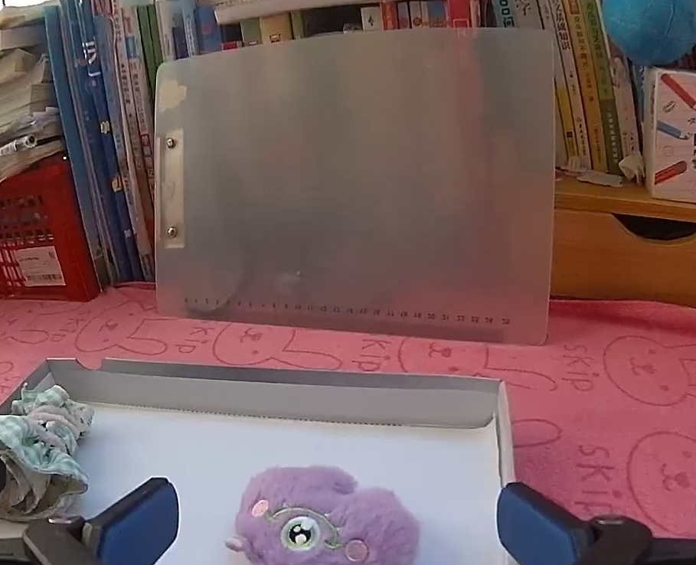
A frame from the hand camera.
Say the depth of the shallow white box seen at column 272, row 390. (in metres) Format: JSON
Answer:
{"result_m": 0.315}
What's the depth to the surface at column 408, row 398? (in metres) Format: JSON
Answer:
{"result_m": 0.300}
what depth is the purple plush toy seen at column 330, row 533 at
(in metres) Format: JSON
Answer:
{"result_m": 0.205}
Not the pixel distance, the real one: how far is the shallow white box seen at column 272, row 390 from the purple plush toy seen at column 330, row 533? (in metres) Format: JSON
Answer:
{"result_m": 0.122}
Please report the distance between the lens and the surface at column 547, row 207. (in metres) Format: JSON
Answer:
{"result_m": 0.361}
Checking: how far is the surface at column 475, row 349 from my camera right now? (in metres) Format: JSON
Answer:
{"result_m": 0.380}
